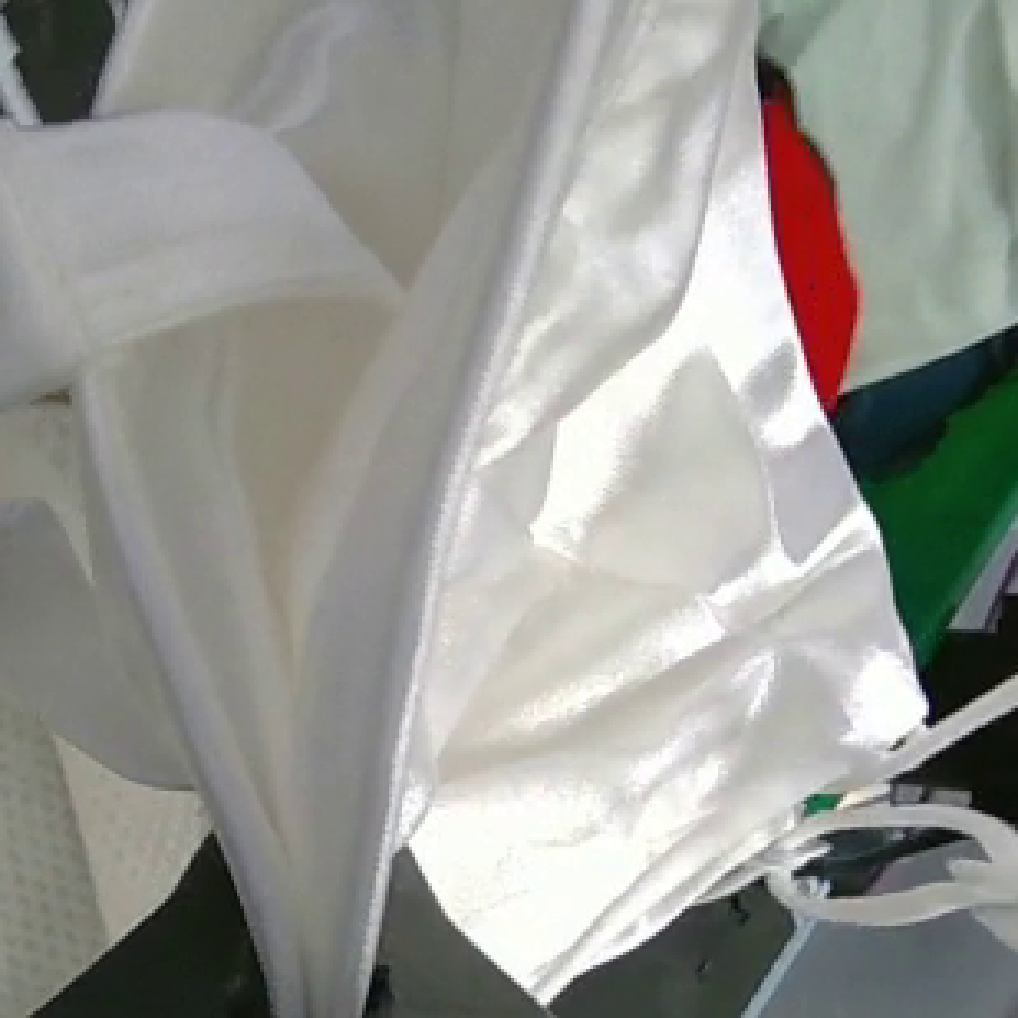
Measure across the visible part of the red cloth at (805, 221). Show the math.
Actual size ≈ 10.2 cm
Edge pixels: (772, 72), (843, 384)
Size in the image = sqrt((843 - 772)^2 + (384 - 72)^2) = 320 px
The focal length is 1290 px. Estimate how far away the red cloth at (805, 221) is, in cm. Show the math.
Depth = focal length * actual size / size in the image = 1290 * 10.2 / 320 = 41.1 cm
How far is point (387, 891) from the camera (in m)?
0.089
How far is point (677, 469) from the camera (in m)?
0.170
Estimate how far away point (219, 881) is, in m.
0.096
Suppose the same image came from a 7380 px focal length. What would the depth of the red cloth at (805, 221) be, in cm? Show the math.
Depth = focal length * actual size / size in the image = 7380 * 10.2 / 320 = 235.2 cm
